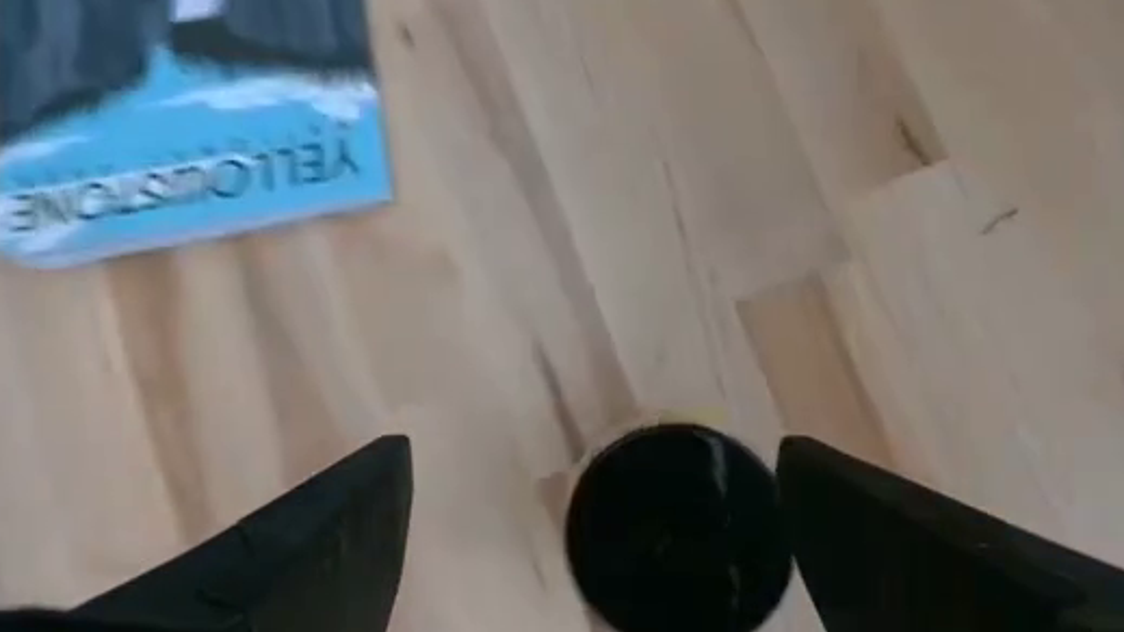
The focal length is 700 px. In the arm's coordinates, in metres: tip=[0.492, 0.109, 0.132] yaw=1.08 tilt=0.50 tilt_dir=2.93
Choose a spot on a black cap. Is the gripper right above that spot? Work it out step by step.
Black cap: at (678, 537)
Where the gripper would land: (610, 457)
Error right in the image ≈ 0.013 m
Error up in the image ≈ -0.014 m
Image right, in the arm's axes = (cos(yaw), sin(yaw)) = (cos(1.08), sin(1.08)) = (0.471, 0.882)
Image up, in the arm's axes = (-sin(yaw), cos(yaw)) = (-0.882, 0.471)
Move = error right · image right + error up · image up = 0.013 · (0.471, 0.882) + (-0.014) · (-0.882, 0.471) = (0.018, 0.005) m
Goal = tip + move = (0.492, 0.109) + (0.018, 0.005) = (0.510, 0.114) m
Length of the move = √(0.018² + 0.005²) = 0.019 m
Lined up (within 0.02 m)? 0.019 < 0.02, so yes
